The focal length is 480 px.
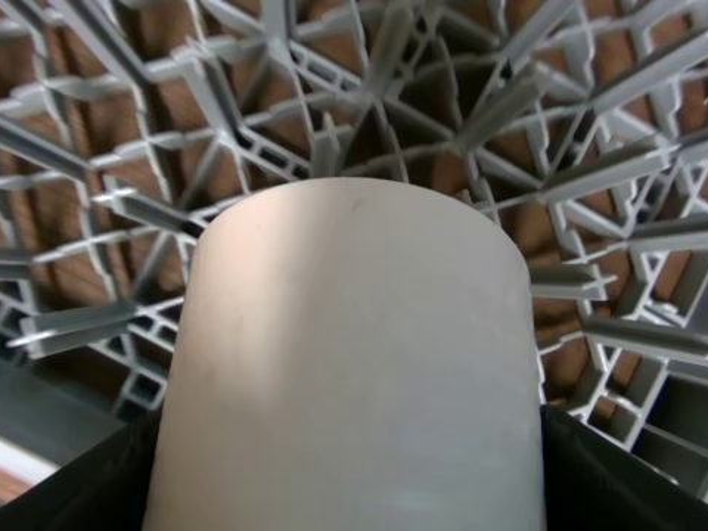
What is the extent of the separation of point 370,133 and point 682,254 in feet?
0.606

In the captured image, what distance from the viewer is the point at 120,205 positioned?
15.5 cm

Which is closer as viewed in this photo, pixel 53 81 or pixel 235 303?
pixel 235 303

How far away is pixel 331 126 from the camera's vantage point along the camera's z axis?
24.5cm

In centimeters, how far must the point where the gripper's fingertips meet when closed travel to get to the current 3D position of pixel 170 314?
16.3

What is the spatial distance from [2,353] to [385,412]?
0.231 meters

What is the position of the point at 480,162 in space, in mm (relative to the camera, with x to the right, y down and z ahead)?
(65, -53, 250)

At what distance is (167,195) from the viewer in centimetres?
22.9

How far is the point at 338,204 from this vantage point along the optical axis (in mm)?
82

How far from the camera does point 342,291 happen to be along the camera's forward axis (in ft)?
0.247

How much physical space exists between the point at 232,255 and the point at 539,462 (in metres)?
0.064

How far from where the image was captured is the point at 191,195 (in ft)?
0.759

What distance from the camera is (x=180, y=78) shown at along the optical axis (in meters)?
0.243

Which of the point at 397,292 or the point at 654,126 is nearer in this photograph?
the point at 397,292

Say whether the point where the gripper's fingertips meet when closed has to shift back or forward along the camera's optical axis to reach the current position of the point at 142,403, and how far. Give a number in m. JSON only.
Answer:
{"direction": "forward", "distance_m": 0.133}

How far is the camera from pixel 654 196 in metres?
0.256

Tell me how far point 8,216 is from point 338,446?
0.232 meters

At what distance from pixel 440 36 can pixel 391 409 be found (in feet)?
0.750

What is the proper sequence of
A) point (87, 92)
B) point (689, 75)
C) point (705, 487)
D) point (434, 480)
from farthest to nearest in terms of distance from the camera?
point (689, 75), point (87, 92), point (705, 487), point (434, 480)

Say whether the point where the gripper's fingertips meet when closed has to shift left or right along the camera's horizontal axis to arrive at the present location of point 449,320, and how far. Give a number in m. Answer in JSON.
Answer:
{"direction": "right", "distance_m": 0.019}

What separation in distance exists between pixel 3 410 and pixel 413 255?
19.6cm

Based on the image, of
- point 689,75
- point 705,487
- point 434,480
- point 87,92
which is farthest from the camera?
point 689,75

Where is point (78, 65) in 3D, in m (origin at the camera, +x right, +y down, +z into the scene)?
(-0.141, -0.102, 0.240)

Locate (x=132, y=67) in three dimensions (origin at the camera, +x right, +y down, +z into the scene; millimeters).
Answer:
(-103, -92, 218)

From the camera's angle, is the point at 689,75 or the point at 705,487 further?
the point at 689,75

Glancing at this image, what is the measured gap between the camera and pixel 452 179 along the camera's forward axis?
0.252 m

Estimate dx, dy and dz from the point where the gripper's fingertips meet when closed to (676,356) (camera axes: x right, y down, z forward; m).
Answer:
(0.131, 0.002, 0.096)
